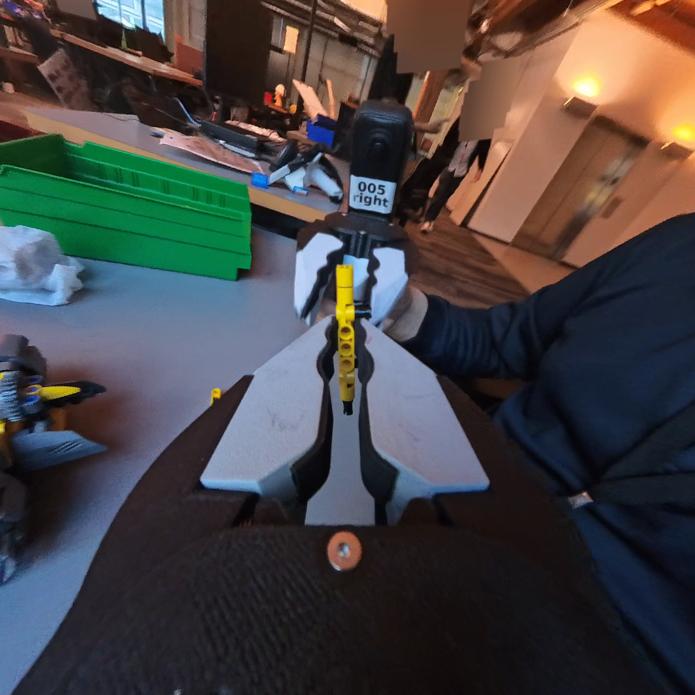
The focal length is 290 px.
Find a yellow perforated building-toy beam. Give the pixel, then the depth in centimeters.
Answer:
(345, 357), 13.7 centimeters

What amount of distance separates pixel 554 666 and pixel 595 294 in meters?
0.37

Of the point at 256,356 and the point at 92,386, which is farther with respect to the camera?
the point at 256,356

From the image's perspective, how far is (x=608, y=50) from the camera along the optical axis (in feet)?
12.13

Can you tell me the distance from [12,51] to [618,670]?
2.60m

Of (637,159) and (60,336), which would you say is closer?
(60,336)

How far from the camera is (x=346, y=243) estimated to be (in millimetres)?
247

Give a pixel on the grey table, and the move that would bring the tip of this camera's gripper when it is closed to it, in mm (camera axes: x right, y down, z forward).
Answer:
(169, 338), offset (-201, 5, 178)

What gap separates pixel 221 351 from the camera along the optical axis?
0.34 metres

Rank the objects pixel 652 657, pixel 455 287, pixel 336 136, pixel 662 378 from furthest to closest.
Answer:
1. pixel 455 287
2. pixel 336 136
3. pixel 662 378
4. pixel 652 657

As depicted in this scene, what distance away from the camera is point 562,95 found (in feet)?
13.23

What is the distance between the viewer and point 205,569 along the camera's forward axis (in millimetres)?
47

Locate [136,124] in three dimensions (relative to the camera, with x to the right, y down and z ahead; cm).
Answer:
(-55.2, -58.3, 76.2)

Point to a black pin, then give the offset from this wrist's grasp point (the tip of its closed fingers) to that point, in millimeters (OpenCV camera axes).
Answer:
(348,408), offset (1, 47, 1)

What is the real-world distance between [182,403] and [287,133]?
10.201 ft

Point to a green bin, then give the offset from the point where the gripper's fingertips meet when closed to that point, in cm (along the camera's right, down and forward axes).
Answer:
(124, 203), offset (-27.6, -16.3, 20.8)

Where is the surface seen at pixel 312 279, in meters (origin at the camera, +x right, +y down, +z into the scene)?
(-0.021, -0.041, 0.176)

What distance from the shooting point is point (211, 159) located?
2.115ft

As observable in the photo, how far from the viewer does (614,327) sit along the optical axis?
0.881ft

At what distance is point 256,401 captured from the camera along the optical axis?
8.5cm

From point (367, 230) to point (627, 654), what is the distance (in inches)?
9.82
